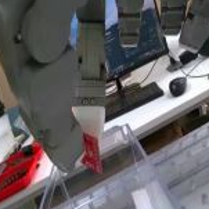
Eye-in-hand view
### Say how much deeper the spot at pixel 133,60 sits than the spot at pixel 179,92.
approx. 0.279 m

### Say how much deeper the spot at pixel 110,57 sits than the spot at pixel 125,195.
approx. 0.693 m

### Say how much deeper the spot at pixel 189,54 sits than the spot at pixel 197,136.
approx. 0.653 m

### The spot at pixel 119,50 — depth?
approx. 0.925 m

